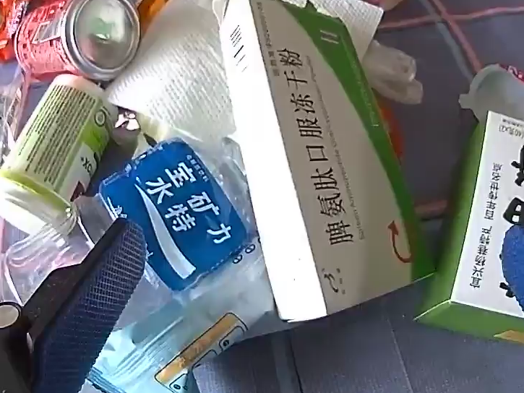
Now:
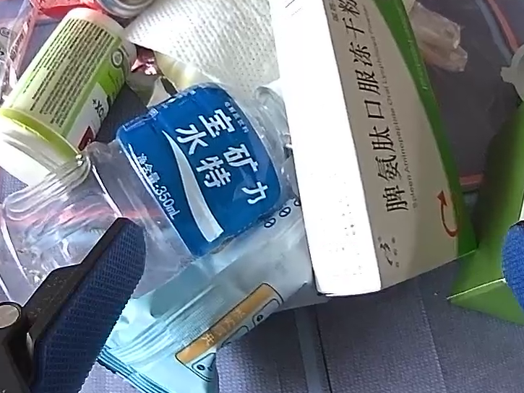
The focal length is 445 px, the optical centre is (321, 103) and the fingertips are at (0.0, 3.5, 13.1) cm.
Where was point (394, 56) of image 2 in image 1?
[340, 100]
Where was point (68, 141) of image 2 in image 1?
[60, 196]
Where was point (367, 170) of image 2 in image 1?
[309, 209]
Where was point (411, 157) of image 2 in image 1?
[357, 193]
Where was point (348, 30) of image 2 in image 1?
[289, 82]
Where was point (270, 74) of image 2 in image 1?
[232, 125]
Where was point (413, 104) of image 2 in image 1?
[360, 142]
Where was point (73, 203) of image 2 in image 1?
[63, 250]
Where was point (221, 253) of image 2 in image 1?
[198, 287]
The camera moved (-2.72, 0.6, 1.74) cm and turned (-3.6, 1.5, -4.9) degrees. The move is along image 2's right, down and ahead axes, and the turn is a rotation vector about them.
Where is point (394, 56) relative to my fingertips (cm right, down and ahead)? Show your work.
Same point in image 1: (340, 100)
Lens distortion: small
With the camera's turn undone = (340, 100) rotated by (3.6, -1.5, 4.9) degrees = (330, 73)
Disparity in x = 330 − 394 = -64 px
Pixels from centre = 330 − 321 = 9 px
Depth = (focal length × move right − pixels from centre × move ahead) ÷ disparity = (445 × (-2.72) − 9 × 1.74) ÷ (-64) = (-1210.4 − 15.66) ÷ (-64) = -1226.06 ÷ (-64) = 19.2 cm
Right of the camera = (x − centre x) × depth ÷ focal length = (394 − 321) × 19.2 ÷ 445 = 3.1 cm
Down from the camera = (y − centre y) × depth ÷ focal length = (56 − 103) × 19.2 ÷ 445 = -2.0 cm
Offset = (right, down, depth) − fingertips = (3.1, -2.0, 19.2) − (0.0, 3.5, 13.1) = (3.1, -5.5, 6.1) cm
Between the fingers? no
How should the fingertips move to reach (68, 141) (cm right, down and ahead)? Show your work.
Same point in image 1: (60, 196)
Lens distortion: too large to triangulate
Depth ≈ 17.9 cm
Right of the camera ≈ -11.5 cm
Down from the camera ≈ 1.7 cm
Offset = (right, down, depth) − fingertips = (-11.5, 1.7, 17.9) − (0.0, 3.5, 13.1) = (-11.5, -1.8, 4.8) cm
Between the fingers? no
